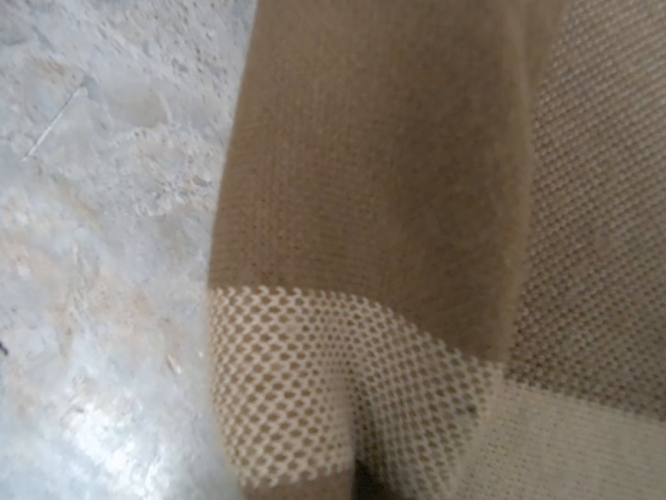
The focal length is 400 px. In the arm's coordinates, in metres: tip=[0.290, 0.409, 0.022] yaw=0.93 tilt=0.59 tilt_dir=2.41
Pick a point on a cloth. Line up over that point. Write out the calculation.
Cloth: at (553, 289)
Spot straight below the gripper: (321, 473)
Gap right in the image ≈ 0.055 m
Gap up in the image ≈ 0.041 m
Image right, in the arm's axes = (cos(yaw), sin(yaw)) = (cos(0.93), sin(0.93)) = (0.598, 0.802)
Image up, in the arm's axes = (-sin(yaw), cos(yaw)) = (-0.802, 0.598)
Move = gap right · image right + gap up · image up = 0.055 · (0.598, 0.802) + 0.041 · (-0.802, 0.598) = (0.000, 0.069) m
Goal = tip + move = (0.290, 0.409) + (0.000, 0.069) = (0.290, 0.478) m
Length of the move = √(0.000² + 0.069²) = 0.069 m
Lined up to begin with (within 0.02 m)? 0.069 ≥ 0.02, so no
